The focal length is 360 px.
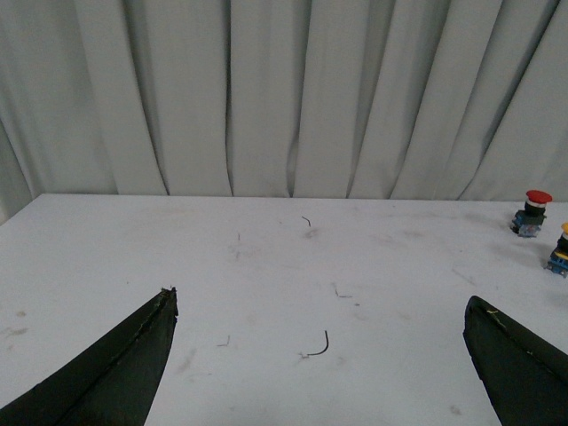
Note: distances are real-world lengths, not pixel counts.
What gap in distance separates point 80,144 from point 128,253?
240 mm

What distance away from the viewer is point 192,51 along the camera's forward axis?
0.524 meters

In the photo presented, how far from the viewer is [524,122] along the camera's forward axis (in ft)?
1.996

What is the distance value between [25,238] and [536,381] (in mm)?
671

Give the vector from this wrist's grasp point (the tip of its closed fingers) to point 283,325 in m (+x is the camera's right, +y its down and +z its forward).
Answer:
(-0.010, 0.107, 0.322)

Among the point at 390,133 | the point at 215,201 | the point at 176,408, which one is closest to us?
the point at 176,408

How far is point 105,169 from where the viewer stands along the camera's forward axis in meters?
0.655

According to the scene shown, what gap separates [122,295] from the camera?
0.458 m

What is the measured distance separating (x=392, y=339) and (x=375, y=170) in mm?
345

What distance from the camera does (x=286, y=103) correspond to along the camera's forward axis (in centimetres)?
57.5

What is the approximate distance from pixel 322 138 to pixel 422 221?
23.5 cm

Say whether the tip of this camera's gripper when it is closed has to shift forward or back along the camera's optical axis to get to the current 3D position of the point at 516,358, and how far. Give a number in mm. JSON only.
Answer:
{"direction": "back", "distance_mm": 21}

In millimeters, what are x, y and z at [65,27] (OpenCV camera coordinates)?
(-321, -281, 515)

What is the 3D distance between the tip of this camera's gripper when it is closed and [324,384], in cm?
29.7

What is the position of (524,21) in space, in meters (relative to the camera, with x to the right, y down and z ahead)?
(0.357, -0.292, 0.522)

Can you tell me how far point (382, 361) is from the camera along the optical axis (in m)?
0.384

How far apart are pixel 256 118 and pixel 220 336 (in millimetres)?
355

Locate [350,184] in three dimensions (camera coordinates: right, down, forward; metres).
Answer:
(0.128, -0.066, 0.688)

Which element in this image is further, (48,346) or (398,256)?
(398,256)

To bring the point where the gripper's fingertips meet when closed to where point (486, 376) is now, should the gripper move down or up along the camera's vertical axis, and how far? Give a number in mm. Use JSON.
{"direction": "down", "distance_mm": 19}

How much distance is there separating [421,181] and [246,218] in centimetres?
34.3

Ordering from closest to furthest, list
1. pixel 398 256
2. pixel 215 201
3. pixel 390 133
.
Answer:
pixel 398 256 < pixel 390 133 < pixel 215 201

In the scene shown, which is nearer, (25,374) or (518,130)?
(25,374)

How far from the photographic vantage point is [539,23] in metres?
0.525

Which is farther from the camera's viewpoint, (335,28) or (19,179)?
(19,179)

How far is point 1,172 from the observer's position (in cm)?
59.9

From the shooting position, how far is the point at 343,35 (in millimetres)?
515
